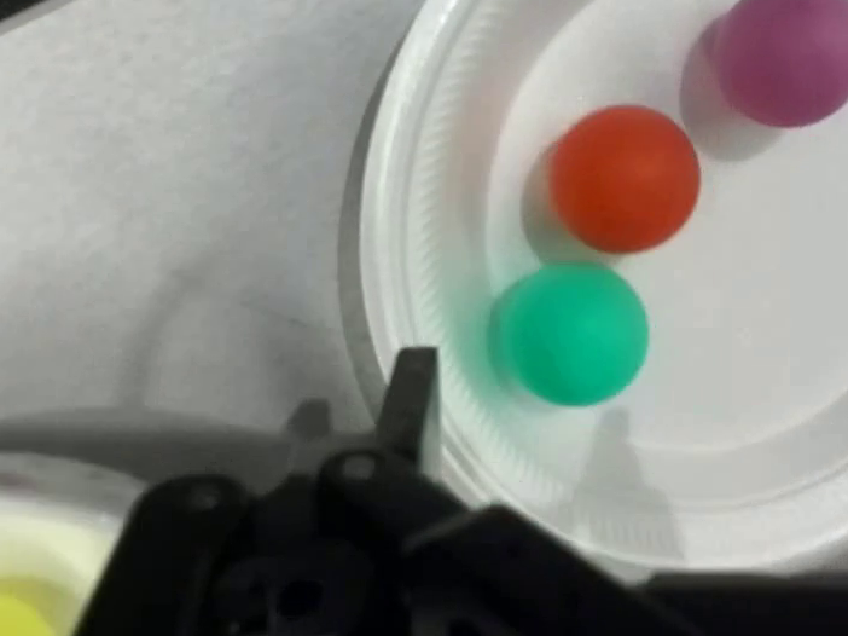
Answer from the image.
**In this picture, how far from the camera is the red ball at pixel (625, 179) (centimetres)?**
22 centimetres or so.

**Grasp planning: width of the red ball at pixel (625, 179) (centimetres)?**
I'd say 4 centimetres.

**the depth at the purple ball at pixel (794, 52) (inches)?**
About 9 inches.

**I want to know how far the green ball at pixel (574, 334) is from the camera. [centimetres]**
About 22 centimetres from the camera.

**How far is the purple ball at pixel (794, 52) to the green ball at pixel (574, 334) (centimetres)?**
I get 9 centimetres.

